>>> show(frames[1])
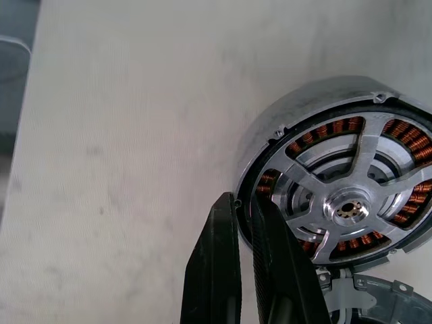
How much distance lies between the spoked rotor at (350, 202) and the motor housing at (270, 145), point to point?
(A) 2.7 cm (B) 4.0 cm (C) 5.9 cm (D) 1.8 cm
(B) 4.0 cm

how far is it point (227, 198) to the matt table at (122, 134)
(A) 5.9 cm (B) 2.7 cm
(A) 5.9 cm

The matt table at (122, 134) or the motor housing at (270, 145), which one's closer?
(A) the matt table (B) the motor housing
(B) the motor housing

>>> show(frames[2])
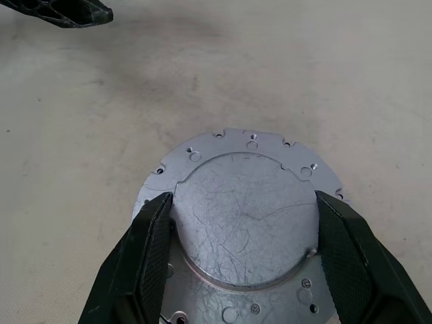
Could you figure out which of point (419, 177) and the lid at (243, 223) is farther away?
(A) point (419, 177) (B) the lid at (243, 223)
(A) point (419, 177)

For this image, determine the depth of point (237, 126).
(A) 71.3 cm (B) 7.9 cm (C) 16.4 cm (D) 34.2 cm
(C) 16.4 cm

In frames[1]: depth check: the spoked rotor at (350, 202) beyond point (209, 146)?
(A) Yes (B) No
(B) No

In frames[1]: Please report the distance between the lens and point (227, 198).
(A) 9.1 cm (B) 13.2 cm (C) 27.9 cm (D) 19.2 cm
(A) 9.1 cm

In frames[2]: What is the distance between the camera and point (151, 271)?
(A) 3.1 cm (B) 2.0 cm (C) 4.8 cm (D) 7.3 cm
(D) 7.3 cm

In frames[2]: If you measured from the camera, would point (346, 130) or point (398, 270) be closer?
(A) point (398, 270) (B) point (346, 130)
(A) point (398, 270)

